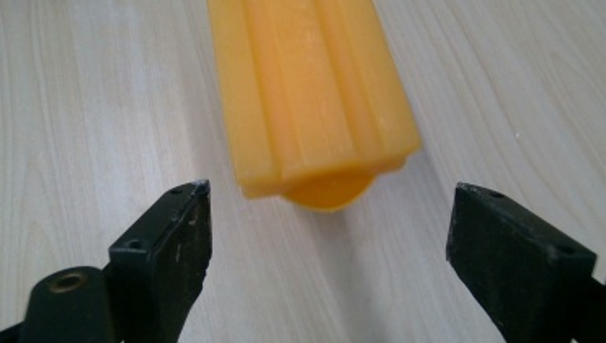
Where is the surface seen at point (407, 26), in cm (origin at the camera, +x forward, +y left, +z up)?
(25.4, -7.4, 10.3)

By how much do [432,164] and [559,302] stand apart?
0.532 ft

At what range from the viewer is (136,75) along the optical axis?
0.242 m

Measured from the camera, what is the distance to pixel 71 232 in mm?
207

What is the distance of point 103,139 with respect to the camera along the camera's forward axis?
0.744ft

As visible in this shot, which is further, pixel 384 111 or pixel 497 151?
pixel 497 151

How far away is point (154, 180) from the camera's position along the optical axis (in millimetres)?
218

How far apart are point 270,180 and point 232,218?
0.088 meters

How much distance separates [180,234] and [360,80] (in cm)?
9.5

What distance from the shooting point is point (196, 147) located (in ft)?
0.737

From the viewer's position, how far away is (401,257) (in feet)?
0.671

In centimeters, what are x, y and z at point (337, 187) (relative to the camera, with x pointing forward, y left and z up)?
(15.4, -1.5, -0.7)

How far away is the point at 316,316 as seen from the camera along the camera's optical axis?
0.193 meters

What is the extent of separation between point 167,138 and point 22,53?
0.426 ft

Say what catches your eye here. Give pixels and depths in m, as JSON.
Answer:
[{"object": "toy", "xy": [309, 85], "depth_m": 0.140}]

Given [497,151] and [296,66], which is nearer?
[296,66]

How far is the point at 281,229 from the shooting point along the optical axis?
20.8 cm

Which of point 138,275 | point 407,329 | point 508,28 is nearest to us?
point 138,275
